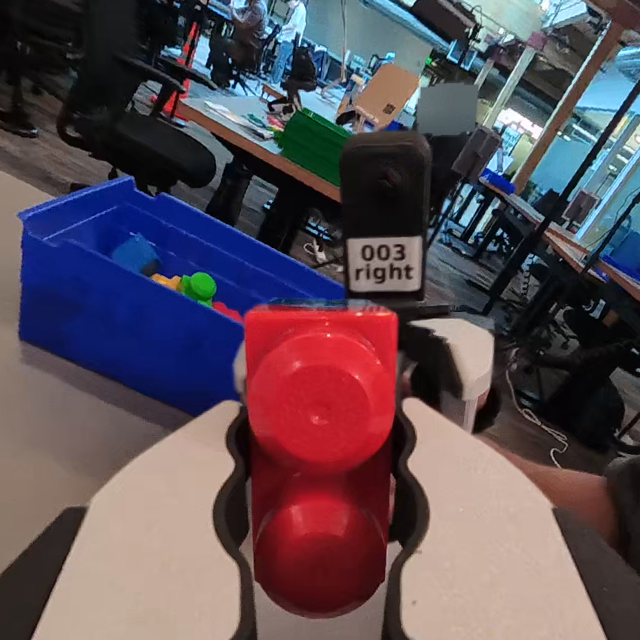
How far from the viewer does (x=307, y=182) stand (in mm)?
1781

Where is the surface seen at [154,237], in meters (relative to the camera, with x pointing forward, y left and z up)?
(0.627, 0.173, 0.073)

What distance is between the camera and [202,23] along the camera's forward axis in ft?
16.825

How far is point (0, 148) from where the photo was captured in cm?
291.4

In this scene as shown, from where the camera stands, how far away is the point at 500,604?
68 mm

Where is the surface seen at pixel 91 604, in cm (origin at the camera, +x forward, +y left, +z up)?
(6.9, 3.1, -3.8)

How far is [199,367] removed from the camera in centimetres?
45.2

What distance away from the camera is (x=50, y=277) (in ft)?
1.427

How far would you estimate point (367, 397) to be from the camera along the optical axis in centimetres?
10.4

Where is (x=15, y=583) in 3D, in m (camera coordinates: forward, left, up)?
(0.073, 0.043, -0.037)

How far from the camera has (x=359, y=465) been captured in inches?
4.52

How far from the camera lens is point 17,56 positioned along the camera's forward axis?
329.0cm
